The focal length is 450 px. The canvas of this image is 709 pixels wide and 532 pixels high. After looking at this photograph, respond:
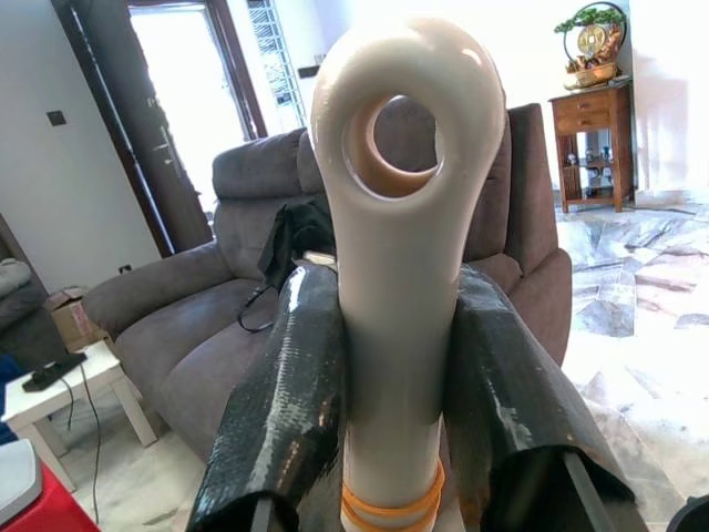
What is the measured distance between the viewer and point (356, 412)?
0.084 metres

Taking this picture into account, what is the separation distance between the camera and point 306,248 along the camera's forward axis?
1103mm

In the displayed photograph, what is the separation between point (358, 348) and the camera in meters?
0.078

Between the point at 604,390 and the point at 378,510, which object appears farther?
the point at 604,390

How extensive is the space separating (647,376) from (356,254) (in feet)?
4.843

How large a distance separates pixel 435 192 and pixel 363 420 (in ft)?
0.149

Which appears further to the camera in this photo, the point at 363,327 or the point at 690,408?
the point at 690,408

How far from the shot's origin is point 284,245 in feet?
3.672

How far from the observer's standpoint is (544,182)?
1039 millimetres

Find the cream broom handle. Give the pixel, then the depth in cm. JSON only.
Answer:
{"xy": [399, 221], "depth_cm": 6.5}

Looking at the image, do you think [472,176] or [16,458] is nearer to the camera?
[472,176]

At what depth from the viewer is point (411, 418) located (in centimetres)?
8.5

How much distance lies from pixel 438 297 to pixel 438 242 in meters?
0.010

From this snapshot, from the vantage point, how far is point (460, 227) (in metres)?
0.069

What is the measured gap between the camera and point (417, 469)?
0.303 feet

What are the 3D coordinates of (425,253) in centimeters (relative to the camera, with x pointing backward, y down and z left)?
(-6.8, -0.2, -1.0)

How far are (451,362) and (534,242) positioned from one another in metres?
1.017

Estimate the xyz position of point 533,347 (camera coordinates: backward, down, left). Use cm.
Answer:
(-6.9, 1.3, -2.7)
